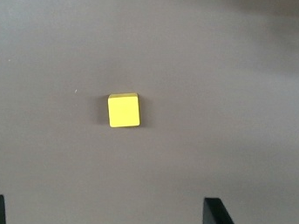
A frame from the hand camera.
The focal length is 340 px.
In the left-right direction, the yellow block at x=123, y=110 is displaced from the claw by 0.4 centimeters right.
The remaining forward travel before the fingers are even with the yellow block at x=123, y=110 is 39.5 centimeters.
